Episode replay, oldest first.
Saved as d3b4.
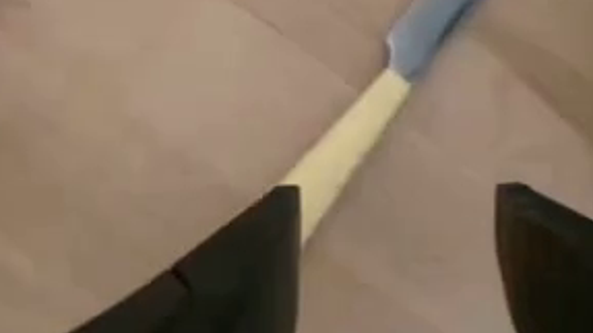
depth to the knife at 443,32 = 20 centimetres
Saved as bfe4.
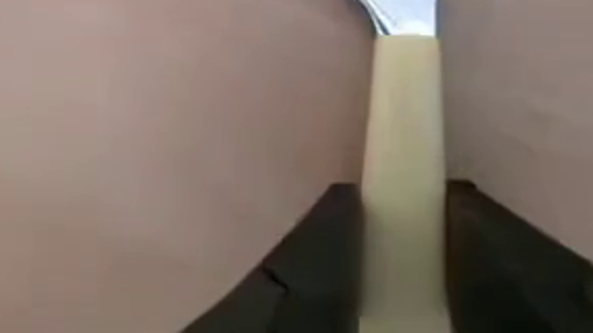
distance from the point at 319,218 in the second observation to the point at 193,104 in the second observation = 3 centimetres
